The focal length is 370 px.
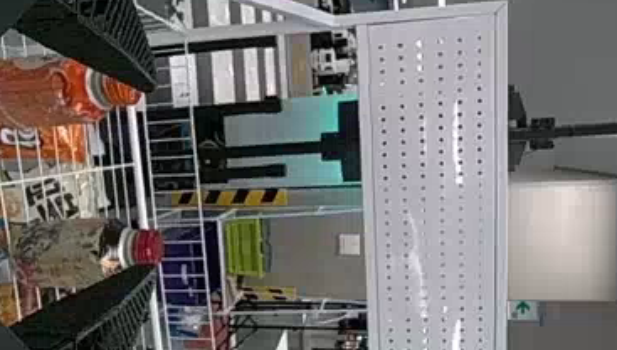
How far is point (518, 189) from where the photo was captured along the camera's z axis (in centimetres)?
204.1

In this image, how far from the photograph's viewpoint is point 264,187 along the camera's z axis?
90.37 inches

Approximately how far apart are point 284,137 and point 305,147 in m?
0.877

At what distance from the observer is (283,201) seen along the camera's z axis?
2202mm

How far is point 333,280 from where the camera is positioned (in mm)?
2257

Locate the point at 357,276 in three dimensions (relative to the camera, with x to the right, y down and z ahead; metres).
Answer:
(0.297, 0.622, 2.229)

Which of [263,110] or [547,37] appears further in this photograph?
[547,37]

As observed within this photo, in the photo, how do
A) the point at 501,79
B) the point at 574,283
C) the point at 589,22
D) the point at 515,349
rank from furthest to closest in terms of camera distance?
the point at 515,349
the point at 589,22
the point at 574,283
the point at 501,79

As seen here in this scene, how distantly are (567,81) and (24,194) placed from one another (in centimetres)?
296.8

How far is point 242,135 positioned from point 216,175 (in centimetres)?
59.8

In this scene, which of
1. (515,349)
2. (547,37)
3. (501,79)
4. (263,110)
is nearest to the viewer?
(501,79)

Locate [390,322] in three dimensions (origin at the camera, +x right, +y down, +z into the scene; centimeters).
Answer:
(12.0, 21.5, 53.1)

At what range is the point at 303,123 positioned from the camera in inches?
89.68

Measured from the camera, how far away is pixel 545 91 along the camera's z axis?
8.888ft

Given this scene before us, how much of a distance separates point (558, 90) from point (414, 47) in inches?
104.24

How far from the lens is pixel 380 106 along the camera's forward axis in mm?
498

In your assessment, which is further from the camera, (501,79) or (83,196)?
(83,196)

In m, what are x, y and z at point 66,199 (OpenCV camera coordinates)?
(-0.366, 0.037, 0.537)

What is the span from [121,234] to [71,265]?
48 mm

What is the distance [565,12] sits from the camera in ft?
8.111

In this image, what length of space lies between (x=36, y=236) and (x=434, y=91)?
18.94 inches

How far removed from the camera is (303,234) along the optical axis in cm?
226.2
